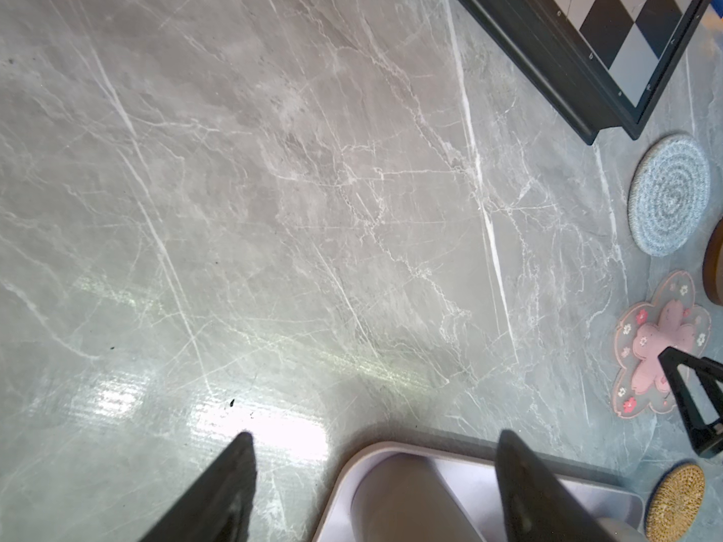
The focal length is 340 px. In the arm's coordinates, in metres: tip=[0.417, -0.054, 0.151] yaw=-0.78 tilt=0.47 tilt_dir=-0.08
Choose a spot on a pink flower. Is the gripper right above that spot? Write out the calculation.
Pink flower: at (673, 333)
Spot straight below the gripper: (302, 307)
Error right in the image ≈ 0.391 m
Error up in the image ≈ -0.073 m
Image right, in the arm's axes = (cos(yaw), sin(yaw)) = (cos(-0.78), sin(-0.78)) = (0.711, -0.703)
Image up, in the arm's axes = (-sin(yaw), cos(yaw)) = (0.703, 0.711)
Move = error right × image right + error up × image up = 0.391 × (0.711, -0.703) + (-0.073) × (0.703, 0.711) = (0.227, -0.327) m
Goal = tip + move = (0.417, -0.054) + (0.227, -0.327) = (0.644, -0.381) m
Distance to move = √(0.227² + (-0.327)²) = 0.398 m
Lined up (within 0.02 m)? 0.398 ≥ 0.02, so no
